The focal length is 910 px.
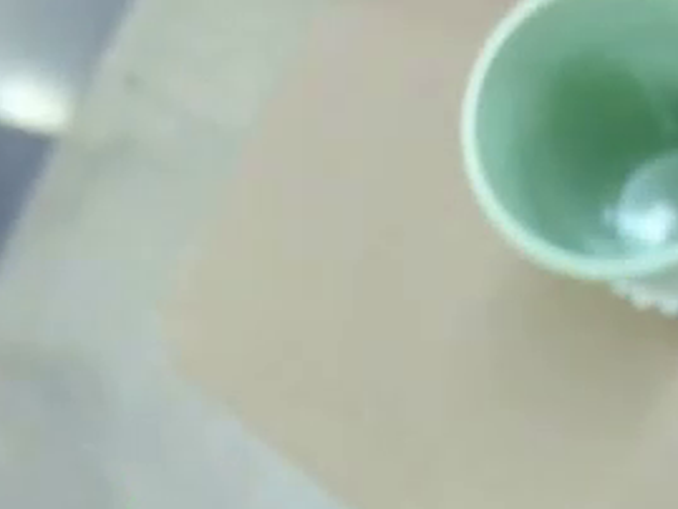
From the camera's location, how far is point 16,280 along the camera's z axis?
180.2 cm

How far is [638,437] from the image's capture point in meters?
0.376

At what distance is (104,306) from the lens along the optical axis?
166.9cm

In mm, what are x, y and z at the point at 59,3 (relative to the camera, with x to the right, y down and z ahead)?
(-598, -536, 1855)

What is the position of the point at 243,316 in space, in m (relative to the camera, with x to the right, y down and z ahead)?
(-0.051, 0.032, 0.482)

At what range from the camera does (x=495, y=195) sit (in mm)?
259

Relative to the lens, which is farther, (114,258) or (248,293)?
(114,258)

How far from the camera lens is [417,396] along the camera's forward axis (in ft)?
1.406

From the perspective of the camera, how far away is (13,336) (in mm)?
1784

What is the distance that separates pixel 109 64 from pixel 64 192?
0.865 feet

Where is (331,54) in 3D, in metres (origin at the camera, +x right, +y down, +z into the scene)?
(-0.005, -0.105, 0.478)

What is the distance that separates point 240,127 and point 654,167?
1.239 metres

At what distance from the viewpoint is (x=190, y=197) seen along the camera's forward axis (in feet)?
5.268

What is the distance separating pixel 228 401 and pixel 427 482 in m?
0.119

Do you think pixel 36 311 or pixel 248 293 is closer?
pixel 248 293

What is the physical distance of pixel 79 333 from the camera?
1.694 m

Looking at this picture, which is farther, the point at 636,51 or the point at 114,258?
the point at 114,258

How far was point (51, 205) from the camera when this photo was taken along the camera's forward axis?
1776 millimetres

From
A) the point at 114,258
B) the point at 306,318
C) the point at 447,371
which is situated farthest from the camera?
the point at 114,258

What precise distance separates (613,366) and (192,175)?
1.293m

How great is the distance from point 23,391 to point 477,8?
1533mm

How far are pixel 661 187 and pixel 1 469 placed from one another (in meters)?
1.675

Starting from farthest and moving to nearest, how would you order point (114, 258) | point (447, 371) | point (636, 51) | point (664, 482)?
1. point (114, 258)
2. point (447, 371)
3. point (664, 482)
4. point (636, 51)
